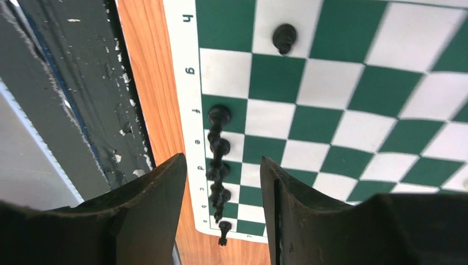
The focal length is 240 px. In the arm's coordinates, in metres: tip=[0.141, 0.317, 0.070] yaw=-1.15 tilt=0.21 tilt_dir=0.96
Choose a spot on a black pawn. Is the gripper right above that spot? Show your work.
Black pawn: at (285, 35)
Spot straight below the gripper: (232, 108)
Offset right in the picture ≈ 0.033 m
Offset up in the picture ≈ 0.062 m
Picture right, in the arm's axes = (cos(yaw), sin(yaw)) = (cos(-1.15), sin(-1.15)) = (0.408, -0.913)
Picture up, in the arm's axes = (-sin(yaw), cos(yaw)) = (0.913, 0.408)
Move = offset right × picture right + offset up × picture up = 0.033 × (0.408, -0.913) + 0.062 × (0.913, 0.408) = (0.070, -0.005) m
Target = tip + move = (0.141, 0.317) + (0.070, -0.005) = (0.211, 0.312) m
Length of the move = √(0.070² + (-0.005)²) = 0.070 m
Lined up (within 0.02 m)? 0.070 ≥ 0.02, so no
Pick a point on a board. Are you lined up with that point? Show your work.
Board: at (348, 107)
Spot straight below the gripper: (232, 108)
Offset right in the picture ≈ 0.088 m
Offset up in the picture ≈ 0.008 m
Picture right, in the arm's axes = (cos(yaw), sin(yaw)) = (cos(-1.15), sin(-1.15)) = (0.408, -0.913)
Picture up, in the arm's axes = (-sin(yaw), cos(yaw)) = (0.913, 0.408)
Move = offset right × picture right + offset up × picture up = 0.088 × (0.408, -0.913) + 0.008 × (0.913, 0.408) = (0.043, -0.077) m
Target = tip + move = (0.141, 0.317) + (0.043, -0.077) = (0.184, 0.240) m
Length of the move = √(0.043² + (-0.077)²) = 0.088 m
Lined up (within 0.02 m)? 0.088 ≥ 0.02, so no
